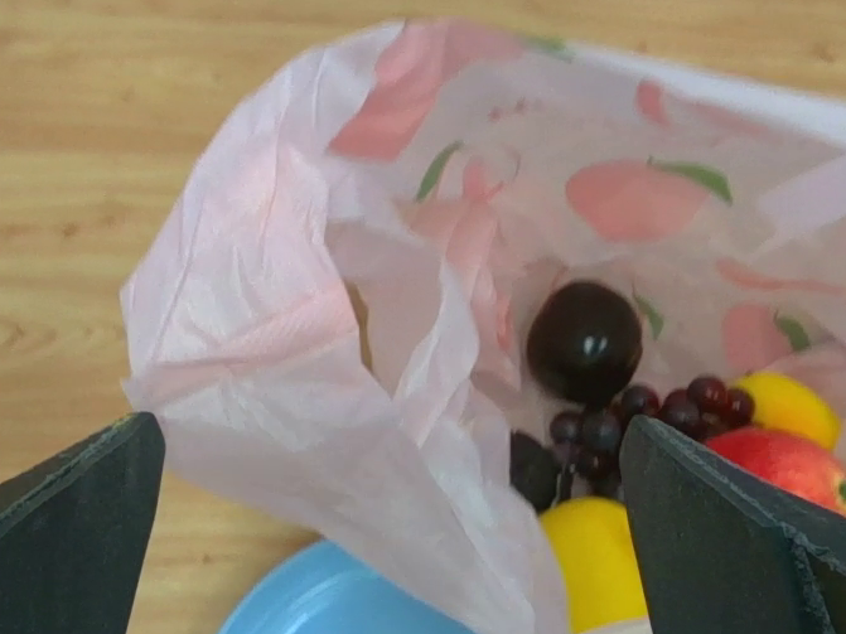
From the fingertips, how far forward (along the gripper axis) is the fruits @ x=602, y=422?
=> approximately 163 mm
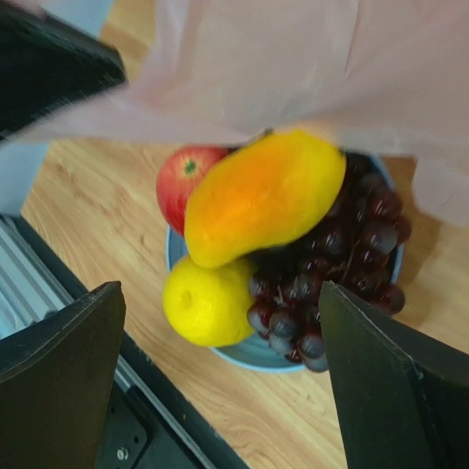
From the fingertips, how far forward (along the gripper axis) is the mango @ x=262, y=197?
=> approximately 95 mm
